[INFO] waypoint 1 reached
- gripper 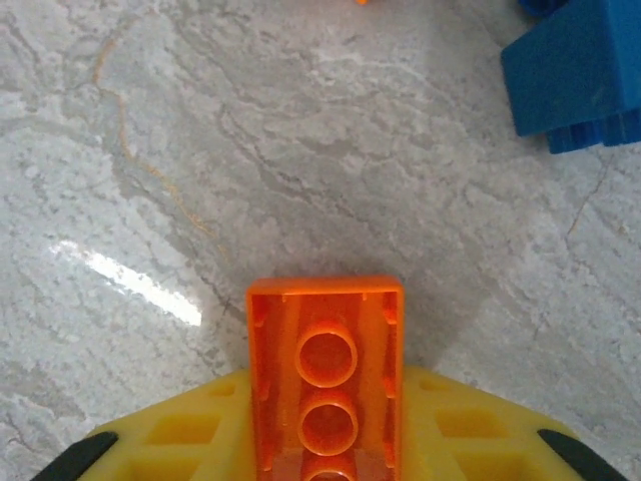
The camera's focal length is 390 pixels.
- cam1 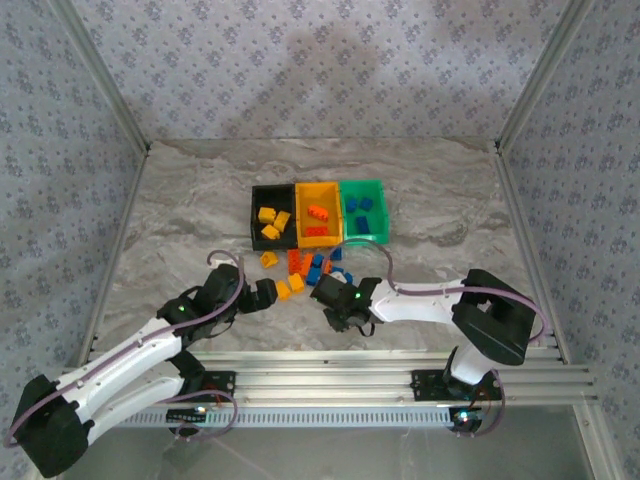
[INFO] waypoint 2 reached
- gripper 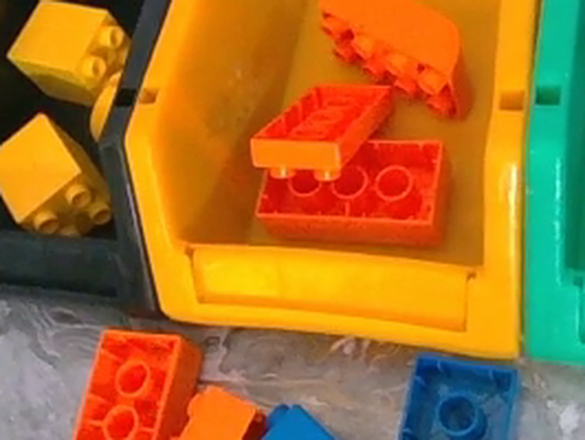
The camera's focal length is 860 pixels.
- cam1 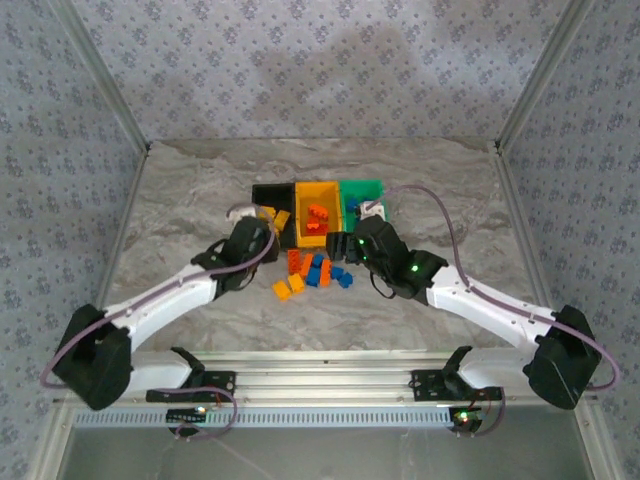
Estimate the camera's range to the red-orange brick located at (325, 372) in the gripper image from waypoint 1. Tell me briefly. Maybe 8.1 cm.
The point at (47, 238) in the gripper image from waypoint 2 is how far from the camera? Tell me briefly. About 30.9 cm from the camera.
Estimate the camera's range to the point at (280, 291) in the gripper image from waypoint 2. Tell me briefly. About 27.2 cm.
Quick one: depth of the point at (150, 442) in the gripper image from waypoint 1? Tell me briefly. Looks like 6.3 cm.
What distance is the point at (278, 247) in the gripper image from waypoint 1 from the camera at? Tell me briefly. Estimated at 9.1 cm.
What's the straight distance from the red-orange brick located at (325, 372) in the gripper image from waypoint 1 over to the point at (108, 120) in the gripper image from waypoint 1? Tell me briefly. 7.3 cm or so.
